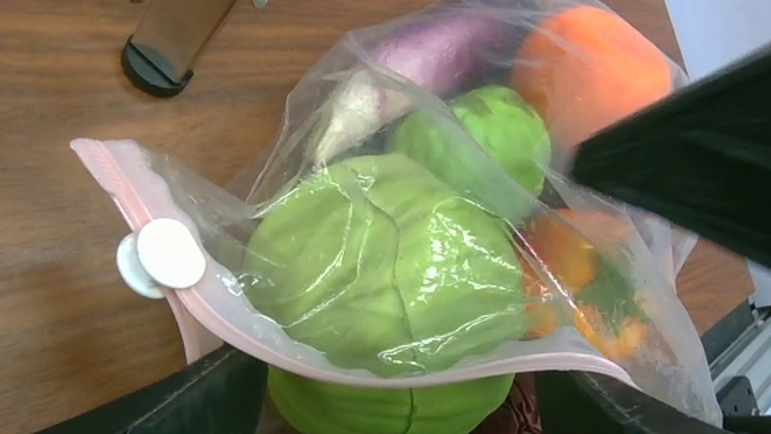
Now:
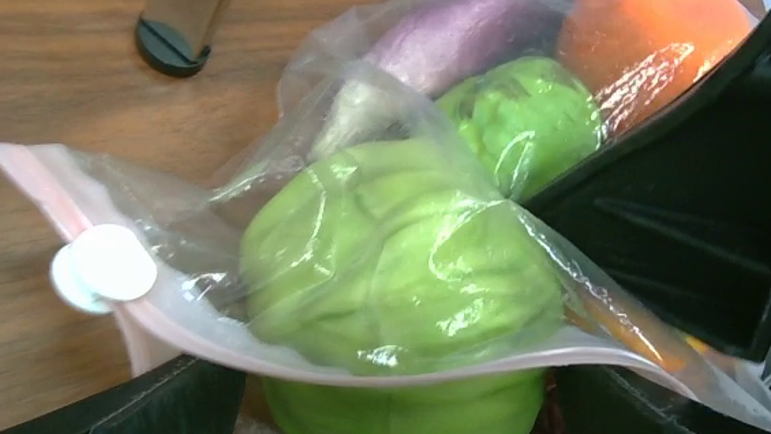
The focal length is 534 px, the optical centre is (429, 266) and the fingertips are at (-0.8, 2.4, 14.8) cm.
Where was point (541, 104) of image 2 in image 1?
[502, 122]
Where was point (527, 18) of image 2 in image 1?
[486, 50]
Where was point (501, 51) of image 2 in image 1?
[466, 75]
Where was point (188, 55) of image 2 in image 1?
[173, 77]
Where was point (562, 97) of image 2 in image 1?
[519, 118]
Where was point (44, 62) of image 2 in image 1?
[35, 77]
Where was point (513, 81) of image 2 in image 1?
[479, 101]
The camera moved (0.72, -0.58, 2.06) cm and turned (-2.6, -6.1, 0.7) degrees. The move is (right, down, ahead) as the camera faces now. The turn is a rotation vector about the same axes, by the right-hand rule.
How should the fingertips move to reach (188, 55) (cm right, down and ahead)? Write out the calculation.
In image 1: (173, 77)
Lens distortion: small
Corrected for the turn = (173, 77) rotated by (2.6, 6.1, -0.7) degrees = (234, 61)
Parallax in x = 234 - 188 = 46 px
Pixels from centre = 234 - 429 = -195 px
Depth = (focal length · move right - pixels from centre · move ahead) / parallax = (534 · 0.72 - (-195) · 2.06) / 46 = (384.48 - (-401.7)) / 46 = 786.18 / 46 = 17.1 cm
Right of the camera = (x - centre x) · depth / focal length = (188 - 429) · 17.1 / 534 = -7.7 cm
Down from the camera = (y - centre y) · depth / focal length = (55 - 266) · 17.1 / 534 = -6.8 cm
Offset = (right, down, depth) - fingertips = (-7.7, -6.8, 17.1) - (-0.8, 2.4, 14.8) = (-6.9, -9.2, 2.3) cm
Between the fingers? no
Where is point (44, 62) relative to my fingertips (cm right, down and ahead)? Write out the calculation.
In image 1: (35, 77)
Lens distortion: small
Corrected for the turn = (35, 77) rotated by (2.6, 6.1, -0.7) degrees = (109, 68)
Parallax in x = 109 - 44 = 65 px
Pixels from centre = 109 - 429 = -320 px
Depth = (focal length · move right - pixels from centre · move ahead) / parallax = (534 · 0.72 - (-320) · 2.06) / 65 = (384.48 - (-659.2)) / 65 = 1043.68 / 65 = 16.1 cm
Right of the camera ≈ -11.8 cm
Down from the camera ≈ -6.2 cm
Offset = (right, down, depth) - fingertips = (-11.8, -6.2, 16.1) - (-0.8, 2.4, 14.8) = (-11.0, -8.6, 1.3) cm
Between the fingers? no
